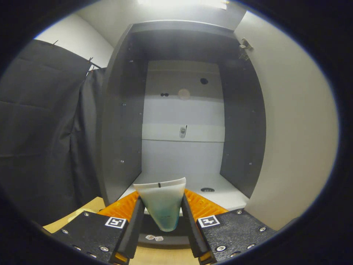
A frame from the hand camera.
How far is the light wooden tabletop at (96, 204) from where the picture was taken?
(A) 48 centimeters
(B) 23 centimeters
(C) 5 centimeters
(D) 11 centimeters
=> (A)
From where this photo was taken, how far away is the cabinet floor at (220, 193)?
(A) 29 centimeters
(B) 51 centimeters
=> (A)
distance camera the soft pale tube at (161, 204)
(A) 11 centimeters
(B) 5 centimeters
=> (A)
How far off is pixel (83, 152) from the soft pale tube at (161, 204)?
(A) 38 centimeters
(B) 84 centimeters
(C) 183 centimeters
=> (B)
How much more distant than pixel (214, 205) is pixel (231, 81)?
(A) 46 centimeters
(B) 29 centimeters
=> (B)
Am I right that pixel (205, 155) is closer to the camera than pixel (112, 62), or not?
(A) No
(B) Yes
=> (A)
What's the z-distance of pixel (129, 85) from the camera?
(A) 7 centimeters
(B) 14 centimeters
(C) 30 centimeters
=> (C)
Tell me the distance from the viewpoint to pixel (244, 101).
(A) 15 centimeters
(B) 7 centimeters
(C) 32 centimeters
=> (C)
